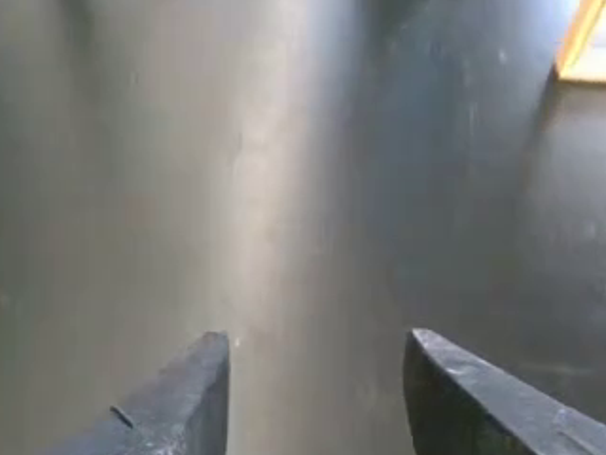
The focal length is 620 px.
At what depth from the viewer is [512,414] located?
0.073 m

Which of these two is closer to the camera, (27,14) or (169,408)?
(169,408)

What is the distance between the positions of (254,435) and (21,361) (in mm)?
122

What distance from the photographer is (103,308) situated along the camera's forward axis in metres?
0.317

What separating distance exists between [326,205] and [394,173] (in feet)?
0.167

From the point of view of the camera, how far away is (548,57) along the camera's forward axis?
469 millimetres

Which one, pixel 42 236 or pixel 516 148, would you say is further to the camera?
pixel 516 148

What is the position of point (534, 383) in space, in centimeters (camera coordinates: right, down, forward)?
(11.2, 7.6, 30.1)

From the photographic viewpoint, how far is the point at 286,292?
12.92 inches

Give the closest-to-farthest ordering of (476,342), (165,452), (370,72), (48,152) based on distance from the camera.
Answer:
(165,452), (476,342), (48,152), (370,72)

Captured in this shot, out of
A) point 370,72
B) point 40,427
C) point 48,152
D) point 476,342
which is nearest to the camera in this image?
point 40,427

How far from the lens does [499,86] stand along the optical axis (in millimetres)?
445

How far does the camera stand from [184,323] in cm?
31.4

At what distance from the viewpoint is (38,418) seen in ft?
0.913

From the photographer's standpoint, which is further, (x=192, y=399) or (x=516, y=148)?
(x=516, y=148)

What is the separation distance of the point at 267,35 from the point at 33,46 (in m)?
0.175

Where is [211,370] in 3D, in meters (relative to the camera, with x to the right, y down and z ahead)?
(-0.013, 0.020, 0.087)

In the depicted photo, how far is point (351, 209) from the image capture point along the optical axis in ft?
1.205

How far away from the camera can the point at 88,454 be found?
0.063 metres

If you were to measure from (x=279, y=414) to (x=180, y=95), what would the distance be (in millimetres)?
237

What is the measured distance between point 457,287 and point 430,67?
7.47 inches

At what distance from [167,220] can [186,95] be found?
0.111 m

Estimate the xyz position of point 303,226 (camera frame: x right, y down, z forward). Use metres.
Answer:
(0.000, 0.000, 0.357)
